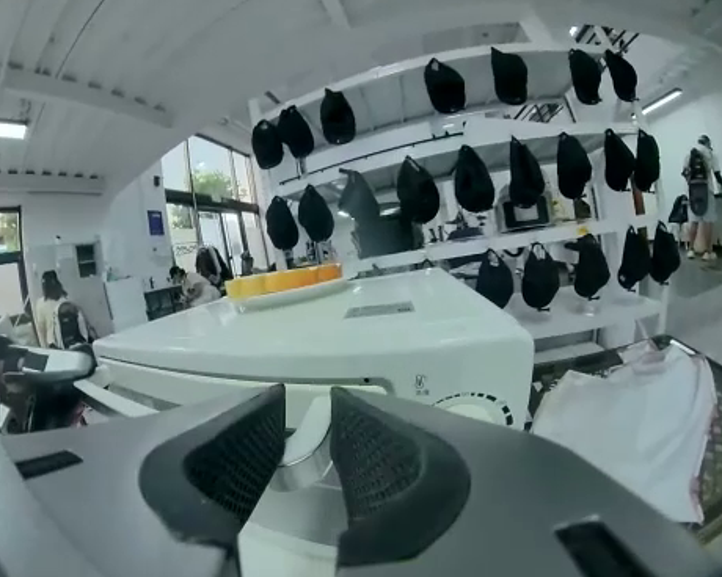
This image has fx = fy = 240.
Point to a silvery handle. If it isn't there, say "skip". (302, 447)
